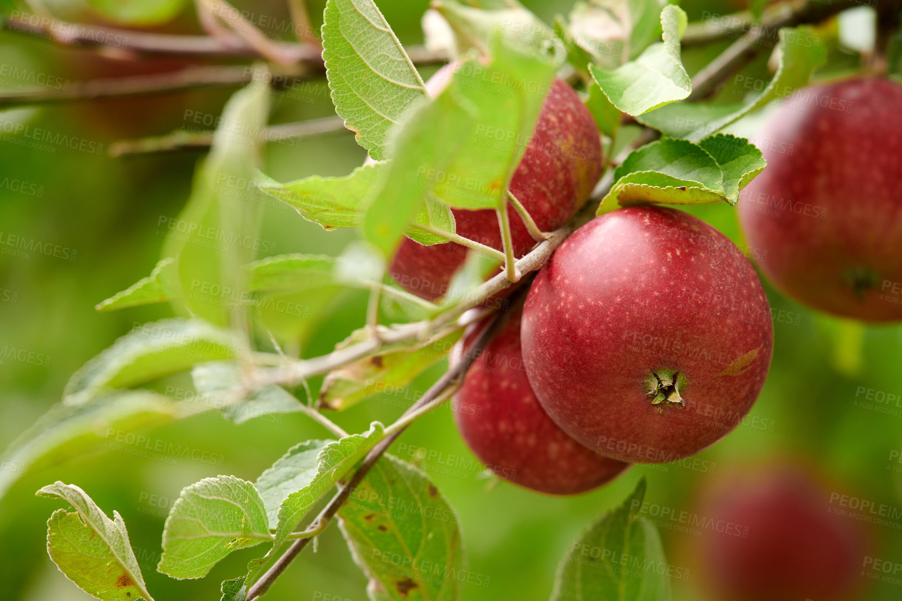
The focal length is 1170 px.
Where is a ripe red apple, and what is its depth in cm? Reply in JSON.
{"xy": [648, 336], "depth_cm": 30.3}
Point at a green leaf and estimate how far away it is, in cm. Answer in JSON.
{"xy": [221, 215], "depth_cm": 26.0}
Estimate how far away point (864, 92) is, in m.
0.418
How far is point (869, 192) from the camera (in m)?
0.399
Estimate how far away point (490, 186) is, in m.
0.284
